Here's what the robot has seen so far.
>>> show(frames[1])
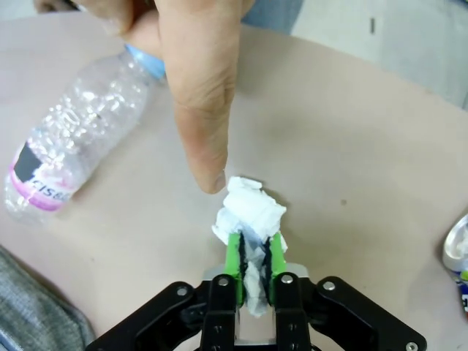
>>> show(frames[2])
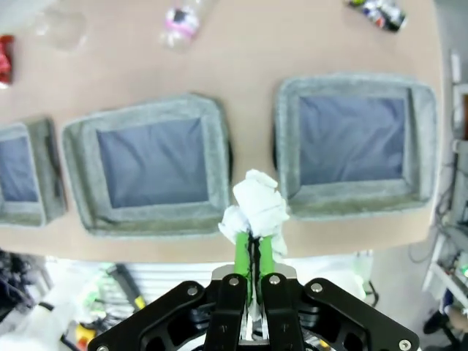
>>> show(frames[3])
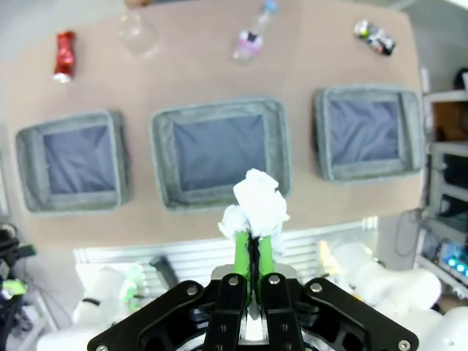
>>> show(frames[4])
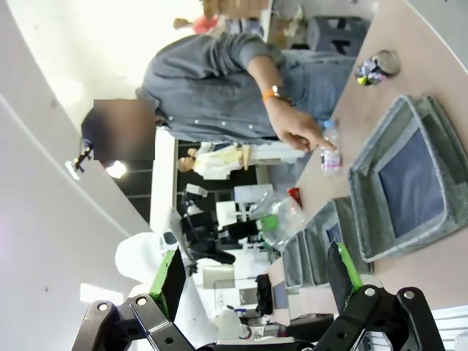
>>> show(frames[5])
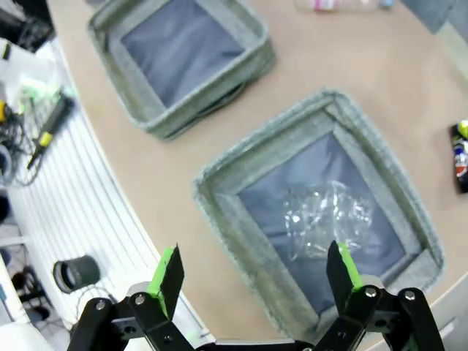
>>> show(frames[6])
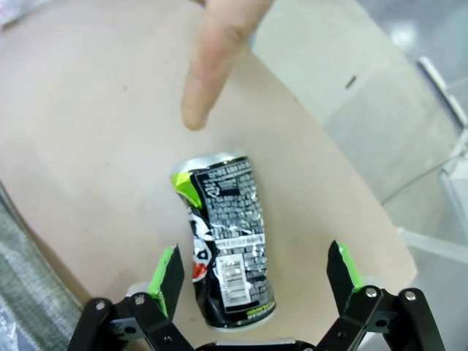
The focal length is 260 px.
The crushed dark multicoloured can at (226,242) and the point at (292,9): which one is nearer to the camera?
crushed dark multicoloured can at (226,242)

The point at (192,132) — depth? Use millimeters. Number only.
198

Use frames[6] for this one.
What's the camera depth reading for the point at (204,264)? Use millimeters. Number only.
165

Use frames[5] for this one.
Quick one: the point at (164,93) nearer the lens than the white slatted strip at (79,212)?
Yes

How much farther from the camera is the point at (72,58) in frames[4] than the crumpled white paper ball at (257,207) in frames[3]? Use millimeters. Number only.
3638

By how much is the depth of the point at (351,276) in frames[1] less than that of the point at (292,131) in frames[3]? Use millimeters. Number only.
462

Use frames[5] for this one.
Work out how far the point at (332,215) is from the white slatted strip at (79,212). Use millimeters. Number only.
589

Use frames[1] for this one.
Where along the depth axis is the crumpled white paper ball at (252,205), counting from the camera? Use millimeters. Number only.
141

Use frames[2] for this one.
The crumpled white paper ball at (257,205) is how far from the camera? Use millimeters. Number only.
136

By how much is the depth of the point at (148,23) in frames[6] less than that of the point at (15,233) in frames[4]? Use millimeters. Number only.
1253

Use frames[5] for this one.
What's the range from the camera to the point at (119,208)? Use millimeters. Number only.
587

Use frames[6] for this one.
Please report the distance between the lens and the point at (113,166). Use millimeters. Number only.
195

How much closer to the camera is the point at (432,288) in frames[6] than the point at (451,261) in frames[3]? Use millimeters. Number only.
535

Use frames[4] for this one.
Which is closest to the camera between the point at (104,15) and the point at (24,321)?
point at (24,321)

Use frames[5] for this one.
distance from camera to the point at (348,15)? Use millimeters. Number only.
355

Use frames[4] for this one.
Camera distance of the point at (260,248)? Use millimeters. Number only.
5532

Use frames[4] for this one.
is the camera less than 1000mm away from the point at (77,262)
No

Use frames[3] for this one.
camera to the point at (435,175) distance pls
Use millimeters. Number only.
1522

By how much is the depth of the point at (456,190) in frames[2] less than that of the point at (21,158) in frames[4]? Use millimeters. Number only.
321

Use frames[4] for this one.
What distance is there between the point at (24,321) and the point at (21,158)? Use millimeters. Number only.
1215

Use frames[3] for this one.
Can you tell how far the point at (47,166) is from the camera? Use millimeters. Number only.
592

